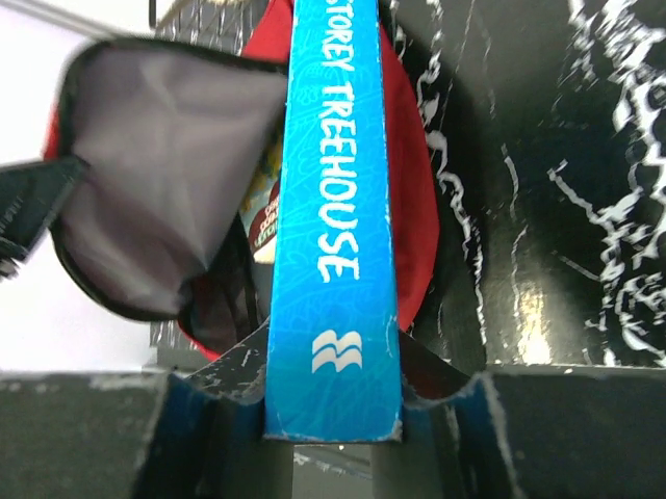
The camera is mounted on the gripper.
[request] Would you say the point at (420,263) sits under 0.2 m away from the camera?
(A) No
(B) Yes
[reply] A
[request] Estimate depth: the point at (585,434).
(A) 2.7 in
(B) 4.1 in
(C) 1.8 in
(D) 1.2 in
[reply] D
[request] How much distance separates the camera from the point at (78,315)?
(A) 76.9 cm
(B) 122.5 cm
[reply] A
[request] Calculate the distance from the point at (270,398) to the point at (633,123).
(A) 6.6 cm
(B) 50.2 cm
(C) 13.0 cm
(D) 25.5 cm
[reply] D
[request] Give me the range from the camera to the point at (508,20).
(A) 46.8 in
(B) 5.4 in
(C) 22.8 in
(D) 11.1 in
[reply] D
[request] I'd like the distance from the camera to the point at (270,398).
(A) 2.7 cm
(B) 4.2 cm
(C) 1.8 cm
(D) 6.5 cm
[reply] D
